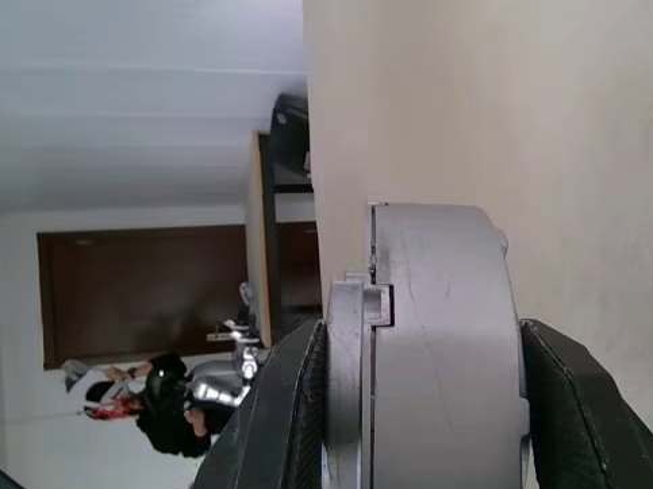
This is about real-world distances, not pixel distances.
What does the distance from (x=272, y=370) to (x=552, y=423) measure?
0.04 meters

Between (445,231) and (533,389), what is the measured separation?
32 millimetres

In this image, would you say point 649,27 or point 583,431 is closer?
point 583,431

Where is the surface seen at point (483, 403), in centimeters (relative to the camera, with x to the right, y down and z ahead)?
(2.4, 2.4, 7.9)

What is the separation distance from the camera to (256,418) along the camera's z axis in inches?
2.82

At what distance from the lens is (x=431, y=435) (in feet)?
0.26

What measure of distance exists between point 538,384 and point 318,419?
36 millimetres

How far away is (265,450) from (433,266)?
0.04 m

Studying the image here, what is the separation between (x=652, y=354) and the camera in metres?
0.15

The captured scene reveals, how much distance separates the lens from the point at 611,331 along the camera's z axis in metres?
0.17

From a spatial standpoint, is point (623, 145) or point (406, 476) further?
point (623, 145)

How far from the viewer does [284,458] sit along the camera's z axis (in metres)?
0.07

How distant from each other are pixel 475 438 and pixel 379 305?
0.082 feet

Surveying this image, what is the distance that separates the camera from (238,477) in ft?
0.21

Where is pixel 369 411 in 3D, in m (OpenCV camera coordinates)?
(0.007, 0.025, 0.080)

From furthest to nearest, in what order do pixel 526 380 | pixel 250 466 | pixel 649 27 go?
pixel 649 27
pixel 526 380
pixel 250 466

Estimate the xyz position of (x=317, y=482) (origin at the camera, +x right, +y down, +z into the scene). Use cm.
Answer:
(-0.1, 3.6, 8.0)

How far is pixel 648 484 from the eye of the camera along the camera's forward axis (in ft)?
0.20

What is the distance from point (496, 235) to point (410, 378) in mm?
35

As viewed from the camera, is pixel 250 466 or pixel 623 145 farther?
pixel 623 145

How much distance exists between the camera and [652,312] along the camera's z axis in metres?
0.15

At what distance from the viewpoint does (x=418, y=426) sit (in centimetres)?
7.9

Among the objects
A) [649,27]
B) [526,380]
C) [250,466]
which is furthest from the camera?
[649,27]
